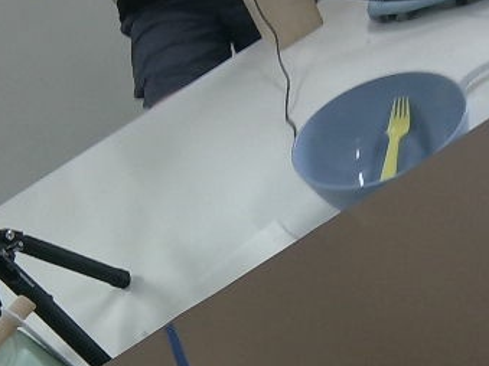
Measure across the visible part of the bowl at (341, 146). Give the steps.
Real size ≈ 18.9 cm
Edge pixels: (302, 177), (455, 82)
Size in pixels = √((455 - 302)² + (177 - 82)²) = 180 px
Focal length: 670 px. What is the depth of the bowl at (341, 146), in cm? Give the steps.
Distance = focal length · real size / size in pixels = 670 · 18.9 / 180 = 70.3 cm
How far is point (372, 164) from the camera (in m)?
0.776
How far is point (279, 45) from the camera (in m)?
1.158
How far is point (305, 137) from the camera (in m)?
0.764
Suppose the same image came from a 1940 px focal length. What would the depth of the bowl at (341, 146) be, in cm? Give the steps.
Distance = focal length · real size / size in pixels = 1940 · 18.9 / 180 = 203.7 cm
